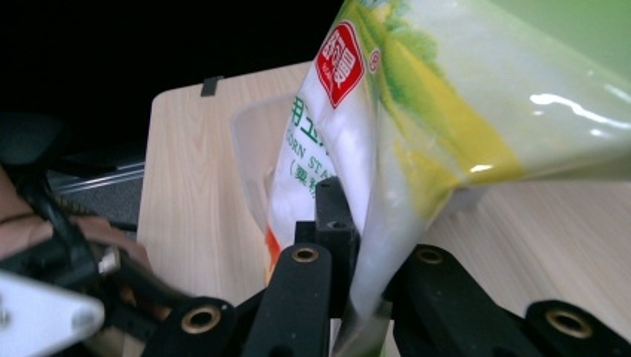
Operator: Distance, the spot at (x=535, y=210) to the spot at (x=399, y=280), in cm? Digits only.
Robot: 32.9
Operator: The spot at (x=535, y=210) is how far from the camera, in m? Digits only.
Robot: 0.329
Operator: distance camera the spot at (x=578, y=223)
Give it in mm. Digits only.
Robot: 316
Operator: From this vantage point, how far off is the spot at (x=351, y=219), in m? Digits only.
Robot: 0.083
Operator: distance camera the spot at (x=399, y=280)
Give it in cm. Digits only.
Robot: 7.2
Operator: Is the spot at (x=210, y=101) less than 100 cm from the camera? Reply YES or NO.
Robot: YES.
